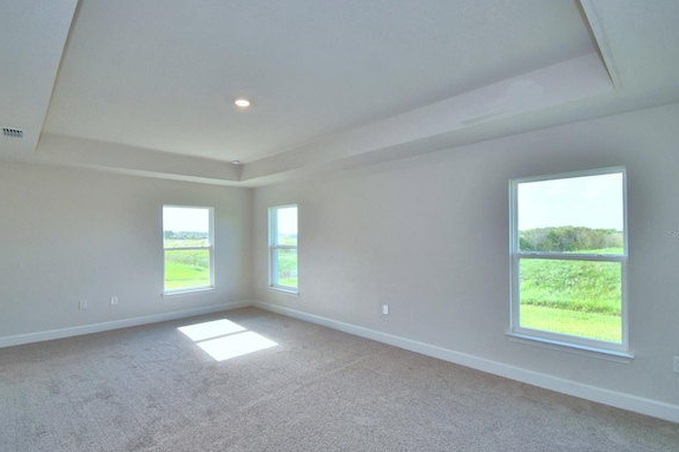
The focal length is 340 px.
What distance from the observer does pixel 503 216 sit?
339cm

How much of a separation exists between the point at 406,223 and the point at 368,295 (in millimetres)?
1145

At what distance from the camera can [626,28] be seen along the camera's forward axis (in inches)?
66.3

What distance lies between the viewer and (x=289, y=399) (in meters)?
2.84

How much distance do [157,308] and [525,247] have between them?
529 cm

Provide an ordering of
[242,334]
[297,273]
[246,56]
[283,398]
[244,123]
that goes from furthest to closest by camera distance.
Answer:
1. [297,273]
2. [242,334]
3. [244,123]
4. [283,398]
5. [246,56]

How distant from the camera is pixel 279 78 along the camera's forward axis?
2.61 metres

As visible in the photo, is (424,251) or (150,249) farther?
(150,249)

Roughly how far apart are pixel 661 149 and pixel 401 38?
86.0 inches

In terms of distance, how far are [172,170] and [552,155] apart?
188 inches

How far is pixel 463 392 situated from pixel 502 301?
3.16ft

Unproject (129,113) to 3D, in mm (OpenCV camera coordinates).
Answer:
(-2048, -1085, 3296)

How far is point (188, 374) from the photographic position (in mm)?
3353

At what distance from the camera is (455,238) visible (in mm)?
3732

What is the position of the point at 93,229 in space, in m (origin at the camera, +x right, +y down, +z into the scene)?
(-3.53, 0.05, 4.82)

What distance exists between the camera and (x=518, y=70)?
2.58 m

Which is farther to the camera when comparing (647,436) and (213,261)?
(213,261)

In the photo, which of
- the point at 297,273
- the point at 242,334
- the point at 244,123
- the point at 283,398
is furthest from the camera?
the point at 297,273

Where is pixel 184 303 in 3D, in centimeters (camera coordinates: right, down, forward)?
(-264, 133, 570)

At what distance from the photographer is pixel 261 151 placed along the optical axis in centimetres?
487

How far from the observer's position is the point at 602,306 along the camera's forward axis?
2.88 metres

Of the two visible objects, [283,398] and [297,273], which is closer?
[283,398]

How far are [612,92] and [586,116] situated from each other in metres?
0.47
